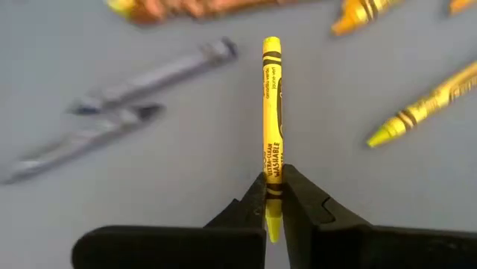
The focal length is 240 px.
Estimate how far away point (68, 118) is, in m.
0.133
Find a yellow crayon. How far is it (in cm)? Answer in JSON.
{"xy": [272, 47], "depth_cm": 10.4}
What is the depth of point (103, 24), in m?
0.140
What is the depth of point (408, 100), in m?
0.124
